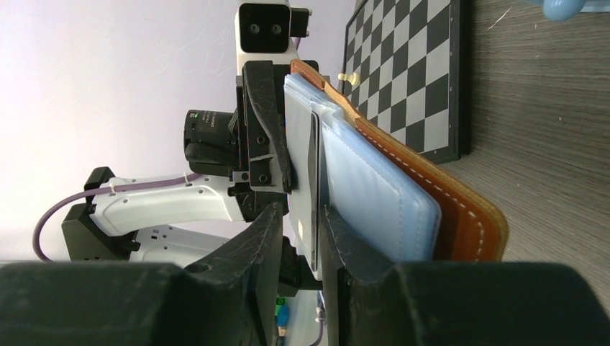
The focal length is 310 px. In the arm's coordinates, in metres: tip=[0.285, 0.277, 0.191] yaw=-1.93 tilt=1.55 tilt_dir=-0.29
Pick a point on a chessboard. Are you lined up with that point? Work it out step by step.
Chessboard: at (403, 37)
Going straight down, the gripper lands at: (576, 248)
Gap right in the image ≈ -0.047 m
Gap up in the image ≈ 0.288 m
Image right, in the arm's axes = (cos(yaw), sin(yaw)) = (cos(-1.93), sin(-1.93)) = (-0.352, -0.936)
Image up, in the arm's axes = (-sin(yaw), cos(yaw)) = (0.936, -0.352)
Move = gap right × image right + gap up × image up = -0.047 × (-0.352, -0.936) + 0.288 × (0.936, -0.352) = (0.286, -0.057) m
Target = tip + move = (0.285, 0.277) + (0.286, -0.057) = (0.571, 0.220) m
Length of the move = √(0.286² + (-0.057)²) = 0.292 m
Lined up (within 0.02 m)? 0.292 ≥ 0.02, so no
